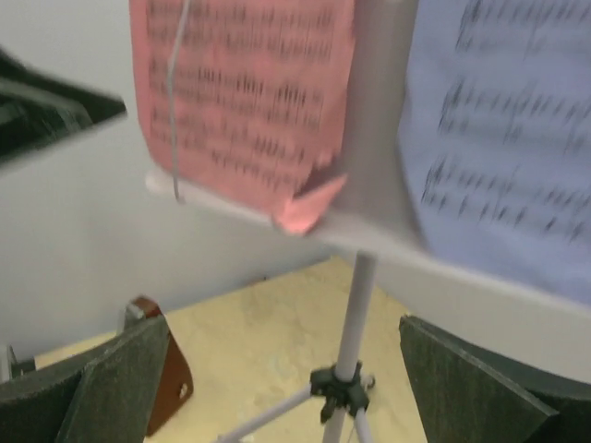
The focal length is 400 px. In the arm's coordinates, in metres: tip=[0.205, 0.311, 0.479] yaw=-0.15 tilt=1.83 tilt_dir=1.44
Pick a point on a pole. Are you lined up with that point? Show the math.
Pole: at (353, 314)
Going straight down, the gripper lands: below the picture
Offset right in the picture ≈ 0.071 m
Offset up in the picture ≈ 0.170 m
Picture right, in the arm's axes = (cos(yaw), sin(yaw)) = (cos(-0.15), sin(-0.15)) = (0.989, -0.149)
Picture up, in the arm's axes = (-sin(yaw), cos(yaw)) = (0.149, 0.989)
Move = offset right × picture right + offset up × picture up = 0.071 × (0.989, -0.149) + 0.170 × (0.149, 0.989) = (0.096, 0.158) m
Target = tip + move = (0.205, 0.311) + (0.096, 0.158) = (0.301, 0.469) m
Distance to move = √(0.096² + 0.158²) = 0.185 m
Lined up (within 0.02 m)? 0.185 ≥ 0.02, so no
